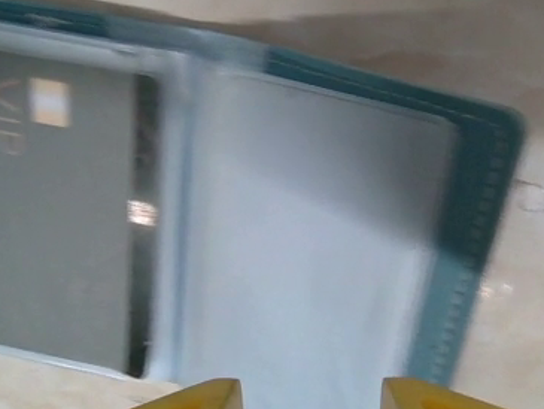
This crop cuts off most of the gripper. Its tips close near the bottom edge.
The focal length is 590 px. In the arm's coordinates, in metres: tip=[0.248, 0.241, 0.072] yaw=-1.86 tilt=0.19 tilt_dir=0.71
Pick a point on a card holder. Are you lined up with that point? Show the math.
Card holder: at (145, 199)
Spot straight below the gripper: (344, 262)
Offset right in the picture ≈ -0.050 m
Offset up in the picture ≈ 0.012 m
Picture right, in the arm's axes = (cos(yaw), sin(yaw)) = (cos(-1.86), sin(-1.86)) = (-0.285, -0.958)
Picture up, in the arm's axes = (-sin(yaw), cos(yaw)) = (0.958, -0.285)
Move = offset right · picture right + offset up · picture up = -0.050 · (-0.285, -0.958) + 0.012 · (0.958, -0.285) = (0.026, 0.044) m
New position = tip + move = (0.248, 0.241) + (0.026, 0.044) = (0.274, 0.285) m
Distance to move = √(0.026² + 0.044²) = 0.051 m
Lined up (within 0.02 m)? 0.051 ≥ 0.02, so no
